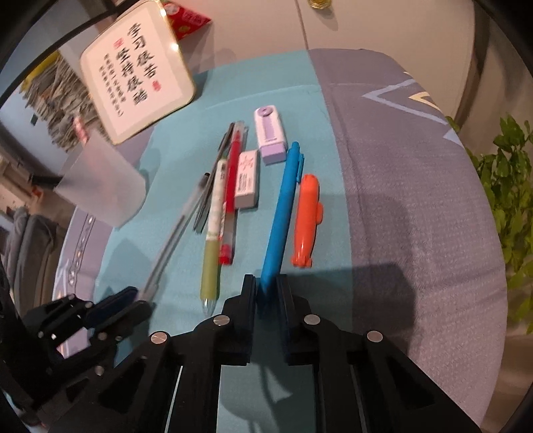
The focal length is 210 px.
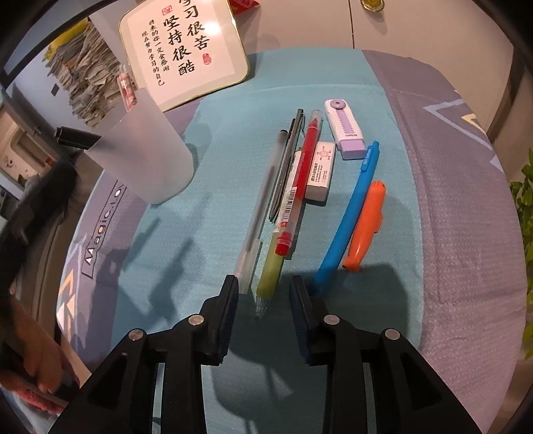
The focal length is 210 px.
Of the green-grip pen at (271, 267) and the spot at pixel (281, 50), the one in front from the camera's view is the green-grip pen at (271, 267).
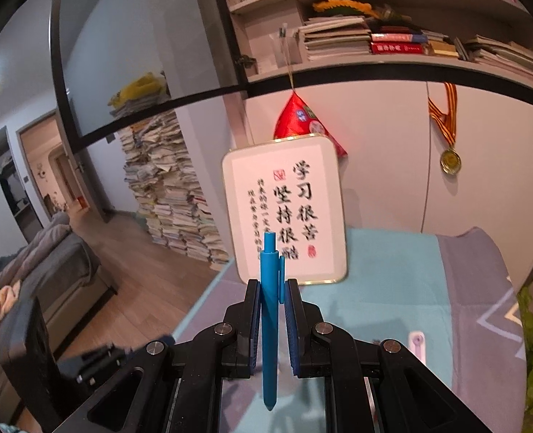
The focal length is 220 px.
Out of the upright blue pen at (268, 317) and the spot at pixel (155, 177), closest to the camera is the upright blue pen at (268, 317).
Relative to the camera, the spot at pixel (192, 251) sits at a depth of 53.4in.
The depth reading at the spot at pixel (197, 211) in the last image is 43.4in.
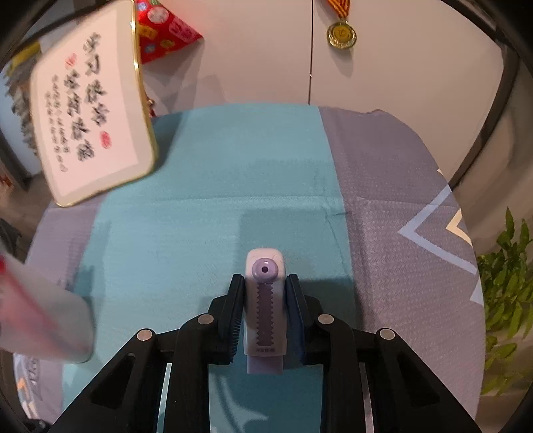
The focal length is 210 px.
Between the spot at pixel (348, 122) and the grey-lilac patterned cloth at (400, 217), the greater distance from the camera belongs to the spot at pixel (348, 122).
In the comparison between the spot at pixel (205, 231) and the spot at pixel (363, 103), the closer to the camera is the spot at pixel (205, 231).
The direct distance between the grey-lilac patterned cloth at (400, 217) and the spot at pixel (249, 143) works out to 6.7in.
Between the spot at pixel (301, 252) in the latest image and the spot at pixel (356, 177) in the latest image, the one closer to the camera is the spot at pixel (301, 252) in the latest image.
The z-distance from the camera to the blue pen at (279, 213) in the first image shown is 5.5in.
